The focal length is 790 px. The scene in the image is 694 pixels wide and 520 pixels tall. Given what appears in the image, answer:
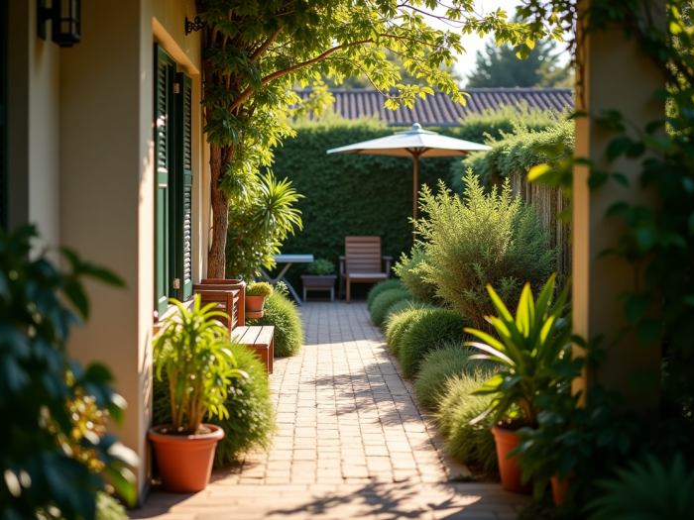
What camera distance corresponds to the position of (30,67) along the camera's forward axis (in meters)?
3.53

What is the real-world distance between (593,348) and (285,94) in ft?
19.2

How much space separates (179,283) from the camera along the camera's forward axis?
6.16m

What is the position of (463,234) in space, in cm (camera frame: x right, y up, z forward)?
(112, 25, 759)

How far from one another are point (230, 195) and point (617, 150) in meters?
4.99

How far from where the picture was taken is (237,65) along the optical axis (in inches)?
273

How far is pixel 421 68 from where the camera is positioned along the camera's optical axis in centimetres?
783

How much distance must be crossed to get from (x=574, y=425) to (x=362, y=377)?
13.1ft

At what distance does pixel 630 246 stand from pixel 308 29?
152 inches

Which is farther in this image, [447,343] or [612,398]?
[447,343]

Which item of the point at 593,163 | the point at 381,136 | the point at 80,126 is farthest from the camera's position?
the point at 381,136

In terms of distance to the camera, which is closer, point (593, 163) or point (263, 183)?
point (593, 163)

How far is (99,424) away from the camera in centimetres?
352

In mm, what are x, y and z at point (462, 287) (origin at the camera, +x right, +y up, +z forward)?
(1130, -271, 7747)

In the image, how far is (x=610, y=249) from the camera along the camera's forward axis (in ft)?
11.4

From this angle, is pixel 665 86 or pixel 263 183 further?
pixel 263 183

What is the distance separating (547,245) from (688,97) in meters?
4.90

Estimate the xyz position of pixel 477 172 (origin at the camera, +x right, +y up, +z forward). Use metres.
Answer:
(1.88, 1.26, 11.43)

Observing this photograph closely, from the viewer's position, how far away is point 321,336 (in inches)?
394

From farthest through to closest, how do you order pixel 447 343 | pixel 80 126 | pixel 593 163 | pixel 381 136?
1. pixel 381 136
2. pixel 447 343
3. pixel 80 126
4. pixel 593 163

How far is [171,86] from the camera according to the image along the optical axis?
19.5 ft

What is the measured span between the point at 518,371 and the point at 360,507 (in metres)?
1.07

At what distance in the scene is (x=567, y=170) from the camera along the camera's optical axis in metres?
3.52
